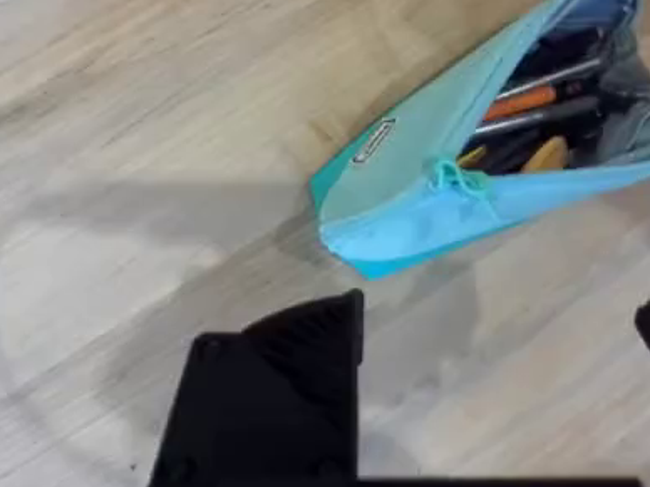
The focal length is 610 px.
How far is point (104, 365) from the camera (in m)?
0.357
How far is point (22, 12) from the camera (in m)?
0.342
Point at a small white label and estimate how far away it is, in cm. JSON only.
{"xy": [386, 128], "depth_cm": 35.6}
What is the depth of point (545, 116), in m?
0.384
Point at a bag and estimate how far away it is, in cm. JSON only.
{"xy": [407, 203], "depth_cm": 31.0}
